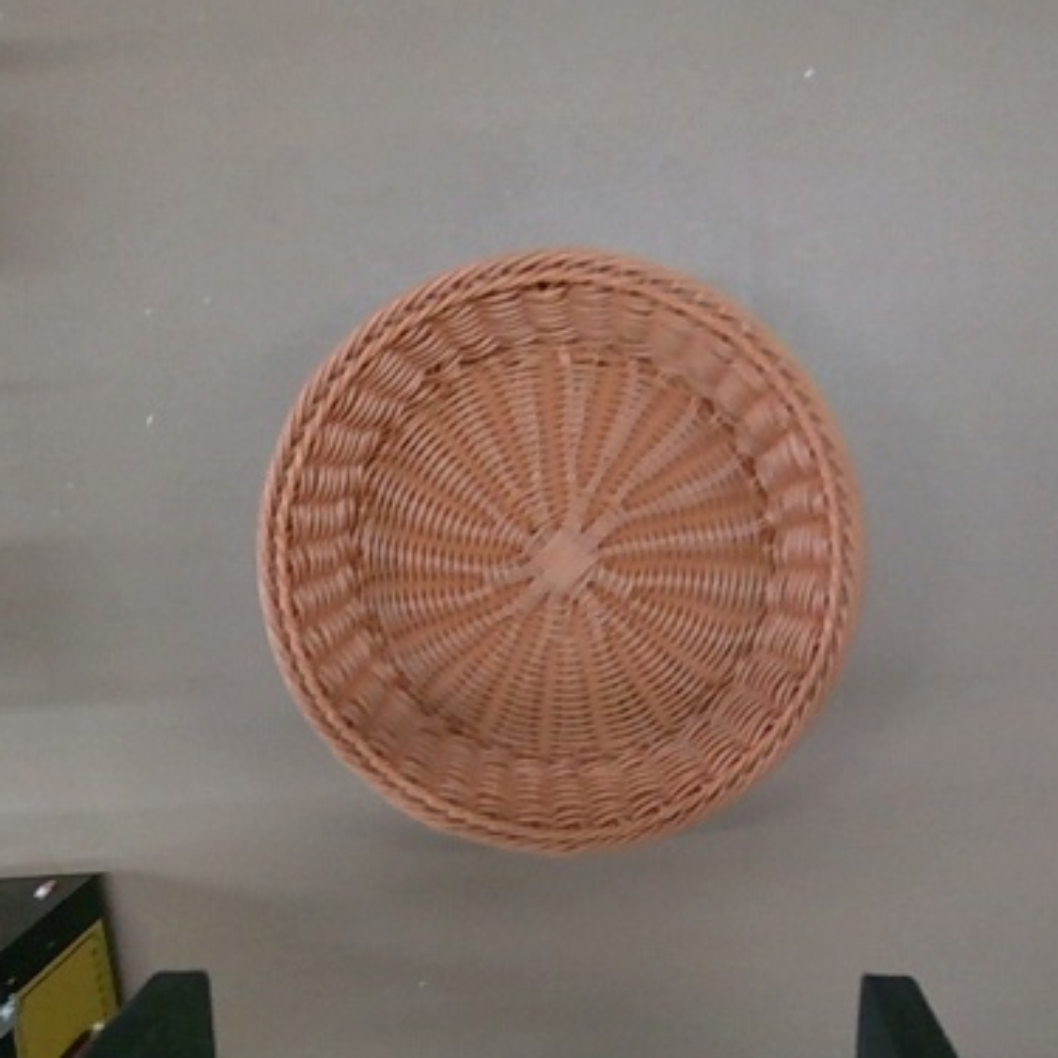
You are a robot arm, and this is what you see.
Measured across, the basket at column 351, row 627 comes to 29 cm.
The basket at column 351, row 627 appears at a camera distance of 57 cm.
